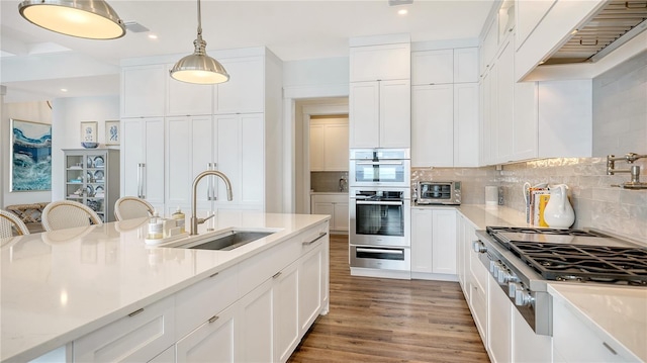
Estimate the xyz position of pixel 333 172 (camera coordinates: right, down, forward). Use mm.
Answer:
(216, -204, 7398)

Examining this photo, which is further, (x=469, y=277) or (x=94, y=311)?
(x=469, y=277)

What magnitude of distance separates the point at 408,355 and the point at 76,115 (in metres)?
7.45

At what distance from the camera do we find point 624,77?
1676 mm

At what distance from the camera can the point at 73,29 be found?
5.75 feet

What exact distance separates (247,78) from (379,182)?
2213 mm

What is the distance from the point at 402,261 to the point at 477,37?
2.81 meters

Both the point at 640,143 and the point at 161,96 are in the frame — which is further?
the point at 161,96

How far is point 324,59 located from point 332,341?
145 inches

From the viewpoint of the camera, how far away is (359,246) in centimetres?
409

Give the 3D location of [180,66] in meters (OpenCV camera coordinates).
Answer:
(-1.02, -0.82, 2.34)

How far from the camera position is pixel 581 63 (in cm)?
178

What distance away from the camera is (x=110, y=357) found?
0.83 meters

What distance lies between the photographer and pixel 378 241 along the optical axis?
13.2 ft

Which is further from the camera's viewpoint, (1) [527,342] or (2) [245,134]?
(2) [245,134]

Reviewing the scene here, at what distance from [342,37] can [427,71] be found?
113cm

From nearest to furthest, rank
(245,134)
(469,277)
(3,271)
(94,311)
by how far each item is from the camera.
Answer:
1. (94,311)
2. (3,271)
3. (469,277)
4. (245,134)

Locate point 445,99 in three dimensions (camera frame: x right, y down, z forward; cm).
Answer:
(150, -101, 406)

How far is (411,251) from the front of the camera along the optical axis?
3.96 meters

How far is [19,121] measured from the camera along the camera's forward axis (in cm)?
733

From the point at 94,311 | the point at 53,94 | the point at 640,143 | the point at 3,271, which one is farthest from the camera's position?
the point at 53,94

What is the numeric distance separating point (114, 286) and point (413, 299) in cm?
294

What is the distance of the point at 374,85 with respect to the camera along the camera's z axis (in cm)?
402
